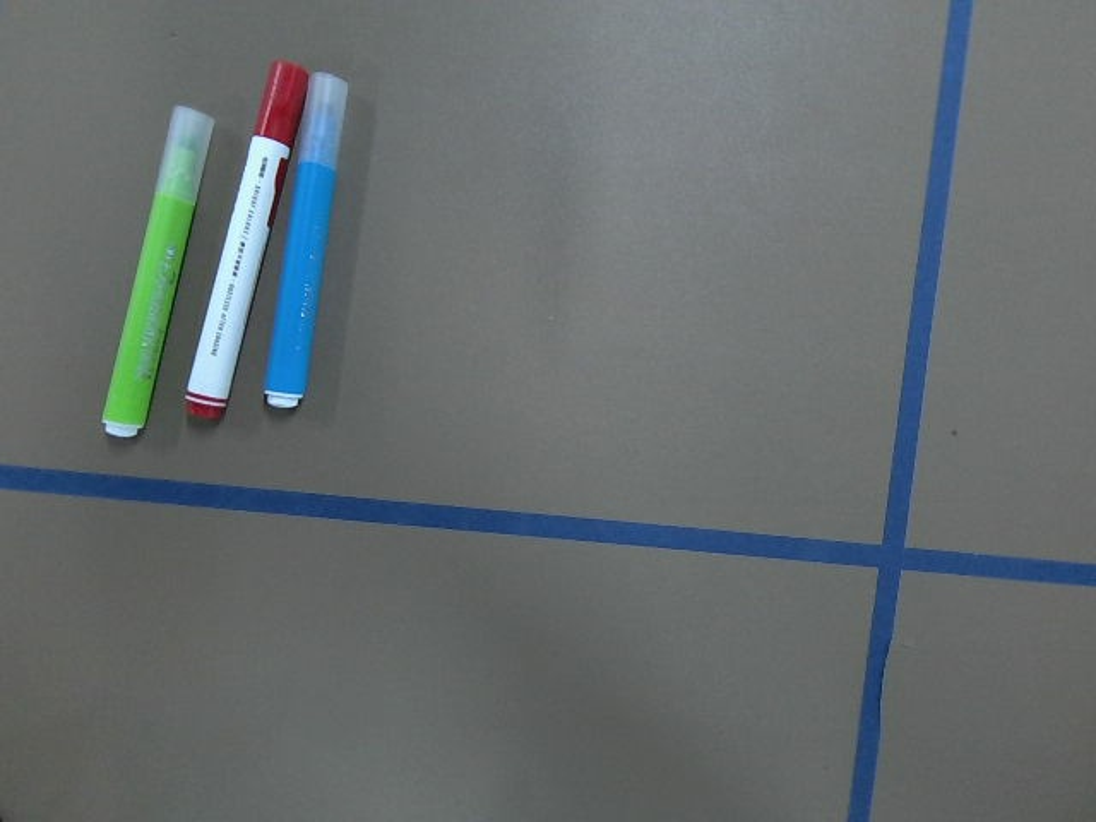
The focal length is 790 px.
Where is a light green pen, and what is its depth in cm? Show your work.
Pixel: (192, 127)
Edge pixels: (120, 435), (195, 110)
Size in pixels = sqrt((195 - 120)**2 + (435 - 110)**2) = 334 px
True size ~ 13.5 cm
Depth = focal length * true size / size in pixels = 790 * 13.5 / 334 = 31.9 cm
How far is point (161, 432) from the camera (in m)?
0.328
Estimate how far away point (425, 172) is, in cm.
33.0
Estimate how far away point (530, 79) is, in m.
0.331
